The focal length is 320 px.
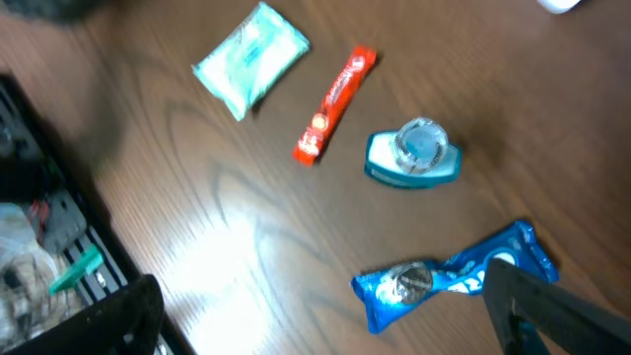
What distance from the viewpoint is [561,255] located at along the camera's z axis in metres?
0.325

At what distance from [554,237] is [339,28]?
335 millimetres

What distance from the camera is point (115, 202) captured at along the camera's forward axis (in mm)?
424

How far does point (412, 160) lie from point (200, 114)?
12.19 inches

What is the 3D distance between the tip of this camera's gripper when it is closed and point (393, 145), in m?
0.143

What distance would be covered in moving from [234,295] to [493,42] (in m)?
0.420

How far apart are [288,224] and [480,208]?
214 millimetres

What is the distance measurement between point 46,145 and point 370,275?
0.469 m

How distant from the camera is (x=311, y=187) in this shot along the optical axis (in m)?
0.379

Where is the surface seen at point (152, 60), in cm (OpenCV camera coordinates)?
(-22.1, -15.9, 43.7)

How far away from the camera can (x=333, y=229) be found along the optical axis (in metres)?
0.369

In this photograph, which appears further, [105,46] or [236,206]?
[105,46]

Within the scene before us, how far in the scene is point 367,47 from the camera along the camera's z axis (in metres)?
0.385

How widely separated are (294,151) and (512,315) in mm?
314

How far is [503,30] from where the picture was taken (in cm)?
35.9

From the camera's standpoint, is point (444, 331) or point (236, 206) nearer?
point (444, 331)

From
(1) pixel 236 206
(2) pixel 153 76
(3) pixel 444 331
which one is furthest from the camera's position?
(2) pixel 153 76

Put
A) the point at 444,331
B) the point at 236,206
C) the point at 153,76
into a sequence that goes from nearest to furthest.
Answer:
the point at 444,331
the point at 236,206
the point at 153,76

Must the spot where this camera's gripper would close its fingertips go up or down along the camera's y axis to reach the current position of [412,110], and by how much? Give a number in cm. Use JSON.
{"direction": "up", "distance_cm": 11.0}

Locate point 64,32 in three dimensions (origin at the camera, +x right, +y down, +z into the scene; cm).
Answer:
(-36.7, -21.3, 46.8)

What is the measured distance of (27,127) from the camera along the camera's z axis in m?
0.436

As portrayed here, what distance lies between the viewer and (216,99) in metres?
0.414

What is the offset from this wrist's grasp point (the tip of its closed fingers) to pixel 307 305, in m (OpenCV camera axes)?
(-0.006, 0.113, 0.270)

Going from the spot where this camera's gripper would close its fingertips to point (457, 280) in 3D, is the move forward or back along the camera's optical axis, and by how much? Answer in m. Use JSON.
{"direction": "forward", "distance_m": 0.208}

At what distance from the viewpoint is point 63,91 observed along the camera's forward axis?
1.502 feet

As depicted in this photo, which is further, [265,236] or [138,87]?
[138,87]

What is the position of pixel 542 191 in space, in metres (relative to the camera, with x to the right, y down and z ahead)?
(0.243, 0.017, 0.334)
